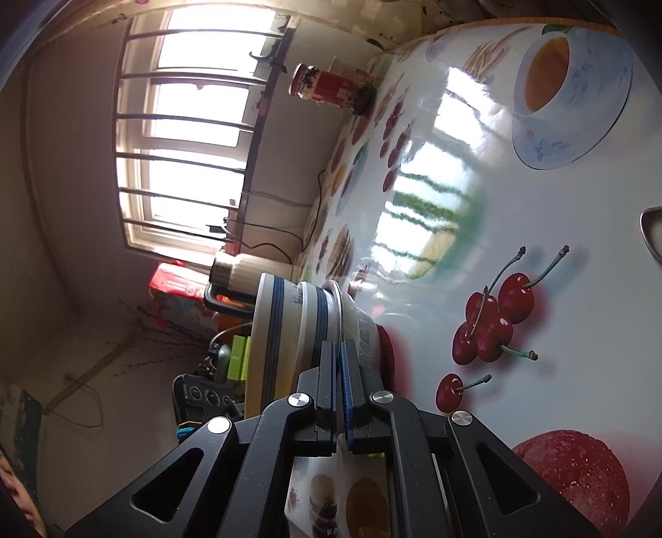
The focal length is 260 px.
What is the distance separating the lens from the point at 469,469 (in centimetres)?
4.3

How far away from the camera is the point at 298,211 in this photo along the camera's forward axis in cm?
77.2

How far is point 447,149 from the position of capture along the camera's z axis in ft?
0.441

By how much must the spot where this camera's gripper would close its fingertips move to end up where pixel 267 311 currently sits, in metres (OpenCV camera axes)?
(-0.033, -0.021, -0.005)

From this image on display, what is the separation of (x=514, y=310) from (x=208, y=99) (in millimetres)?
887

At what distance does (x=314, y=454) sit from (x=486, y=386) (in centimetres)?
6.9

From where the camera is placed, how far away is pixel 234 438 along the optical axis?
0.060 m

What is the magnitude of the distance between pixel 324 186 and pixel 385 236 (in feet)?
1.481

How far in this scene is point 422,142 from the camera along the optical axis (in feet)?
0.547

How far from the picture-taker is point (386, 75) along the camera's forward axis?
29.1cm

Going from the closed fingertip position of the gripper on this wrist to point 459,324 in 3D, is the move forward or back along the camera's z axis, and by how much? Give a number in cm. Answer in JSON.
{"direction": "back", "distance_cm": 2.3}

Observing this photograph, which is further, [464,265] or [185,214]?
[185,214]

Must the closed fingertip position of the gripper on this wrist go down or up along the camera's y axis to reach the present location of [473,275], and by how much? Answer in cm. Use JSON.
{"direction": "up", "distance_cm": 3.9}

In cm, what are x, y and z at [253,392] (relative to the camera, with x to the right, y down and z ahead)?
(-4.0, 5.8, 12.0)

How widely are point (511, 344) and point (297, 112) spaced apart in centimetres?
68.4

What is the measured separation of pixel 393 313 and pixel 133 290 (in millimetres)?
1311

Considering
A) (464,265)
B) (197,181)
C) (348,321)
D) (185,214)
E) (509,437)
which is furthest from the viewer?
(185,214)

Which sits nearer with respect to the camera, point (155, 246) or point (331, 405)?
point (331, 405)

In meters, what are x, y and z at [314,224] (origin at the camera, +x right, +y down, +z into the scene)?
(-0.040, -0.138, 0.606)

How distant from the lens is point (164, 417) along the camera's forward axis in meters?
0.986

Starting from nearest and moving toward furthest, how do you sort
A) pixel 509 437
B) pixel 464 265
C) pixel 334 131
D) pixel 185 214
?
pixel 509 437 < pixel 464 265 < pixel 334 131 < pixel 185 214

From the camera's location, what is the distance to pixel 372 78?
1.212 feet

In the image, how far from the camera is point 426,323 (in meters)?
0.130

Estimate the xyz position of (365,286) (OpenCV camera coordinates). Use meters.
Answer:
(0.031, 0.004, 0.225)

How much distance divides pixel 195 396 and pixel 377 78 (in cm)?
55.3

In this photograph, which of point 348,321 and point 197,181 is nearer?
point 348,321

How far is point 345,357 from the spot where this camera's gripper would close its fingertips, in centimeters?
2.5
